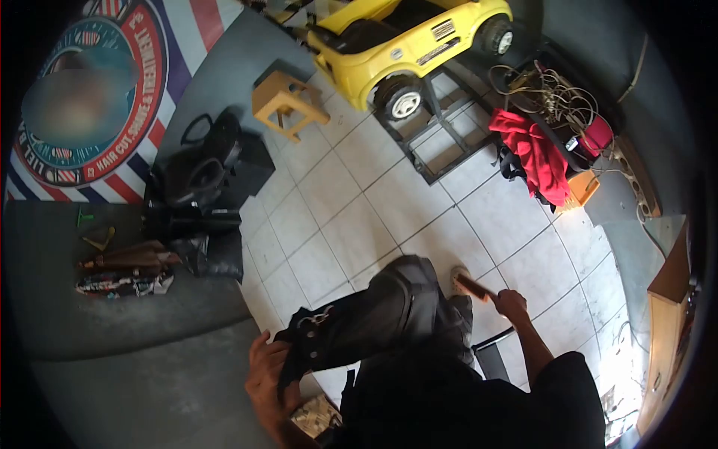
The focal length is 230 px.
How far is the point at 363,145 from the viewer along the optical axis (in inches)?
53.87

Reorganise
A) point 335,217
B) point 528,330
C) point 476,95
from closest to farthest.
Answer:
point 528,330 < point 476,95 < point 335,217

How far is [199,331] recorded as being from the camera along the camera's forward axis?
135.8 cm

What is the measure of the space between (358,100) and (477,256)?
0.94 metres

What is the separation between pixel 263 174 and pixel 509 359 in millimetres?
2078

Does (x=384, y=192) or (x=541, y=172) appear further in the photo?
(x=384, y=192)

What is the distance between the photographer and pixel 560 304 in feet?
2.60

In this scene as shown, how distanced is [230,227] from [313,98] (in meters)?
1.31

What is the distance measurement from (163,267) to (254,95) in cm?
150.5

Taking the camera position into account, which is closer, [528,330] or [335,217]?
[528,330]

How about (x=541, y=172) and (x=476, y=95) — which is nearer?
(x=541, y=172)

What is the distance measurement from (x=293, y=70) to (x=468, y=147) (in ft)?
4.29

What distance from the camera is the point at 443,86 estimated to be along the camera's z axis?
108.9 centimetres

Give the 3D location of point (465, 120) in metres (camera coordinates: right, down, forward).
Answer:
(0.617, -0.609, 1.070)

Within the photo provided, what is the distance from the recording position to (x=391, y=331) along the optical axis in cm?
39.6

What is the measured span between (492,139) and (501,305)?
0.96m

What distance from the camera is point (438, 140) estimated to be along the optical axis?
1143mm

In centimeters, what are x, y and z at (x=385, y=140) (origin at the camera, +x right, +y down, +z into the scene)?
(18.5, -53.8, 130.3)

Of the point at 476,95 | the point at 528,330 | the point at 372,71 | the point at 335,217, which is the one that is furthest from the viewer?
the point at 335,217

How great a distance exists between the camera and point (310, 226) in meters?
1.57

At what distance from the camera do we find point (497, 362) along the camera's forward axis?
0.80m

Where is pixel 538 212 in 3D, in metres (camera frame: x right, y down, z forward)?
(0.932, -0.092, 0.888)

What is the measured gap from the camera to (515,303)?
42.1 centimetres
